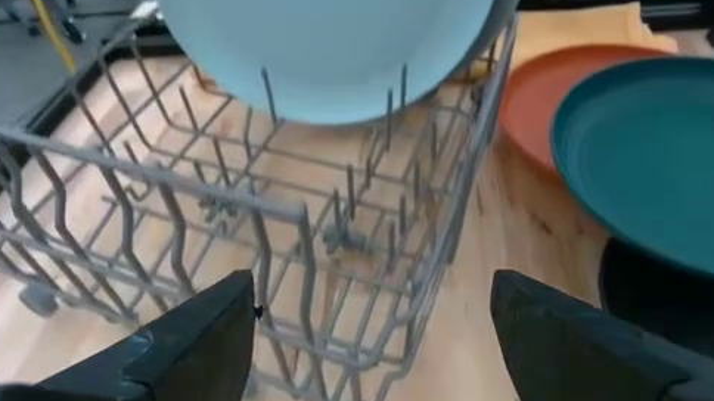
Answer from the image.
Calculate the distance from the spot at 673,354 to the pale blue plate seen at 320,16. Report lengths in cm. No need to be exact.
about 37cm
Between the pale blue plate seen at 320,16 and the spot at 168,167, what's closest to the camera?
the pale blue plate seen at 320,16
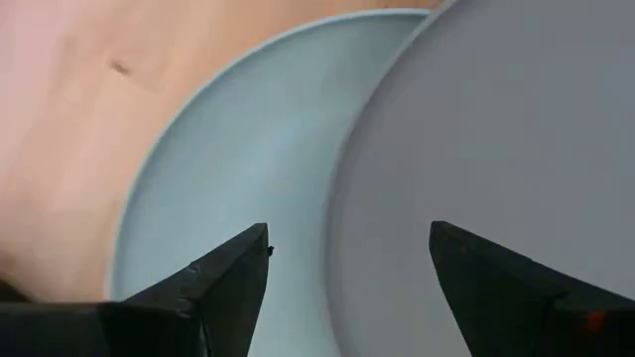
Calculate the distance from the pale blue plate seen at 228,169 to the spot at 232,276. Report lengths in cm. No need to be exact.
about 12cm
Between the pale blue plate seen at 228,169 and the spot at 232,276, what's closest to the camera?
the spot at 232,276
